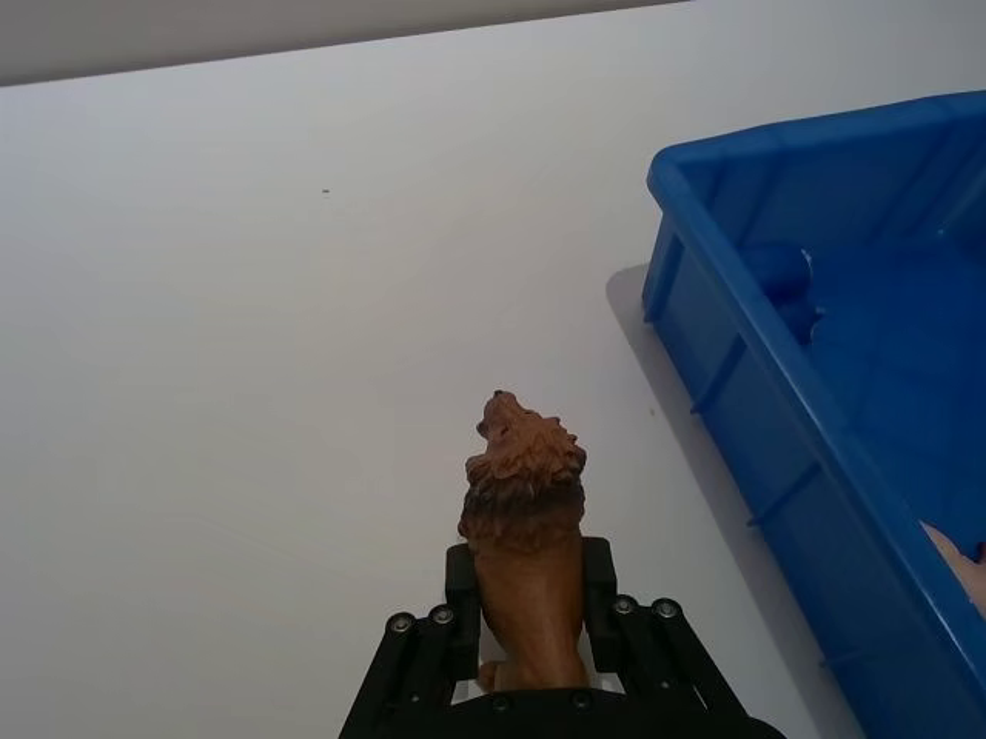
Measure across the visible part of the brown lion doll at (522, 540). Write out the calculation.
Actual span ≈ 2.9 cm
Endpoints: (469, 541), (581, 540)
Span in pixels = √((581 - 469)² + (541 - 540)²) = 112 px
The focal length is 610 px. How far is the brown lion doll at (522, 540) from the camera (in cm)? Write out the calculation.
Distance = focal length × actual span / span in pixels = 610 × 2.9 / 112 = 15.8 cm
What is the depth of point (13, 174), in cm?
28.3
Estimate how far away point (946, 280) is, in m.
0.264
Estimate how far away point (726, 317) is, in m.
0.183
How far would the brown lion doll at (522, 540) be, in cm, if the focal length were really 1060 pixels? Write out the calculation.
Distance = focal length × actual span / span in pixels = 1060 × 2.9 / 112 = 27.4 cm
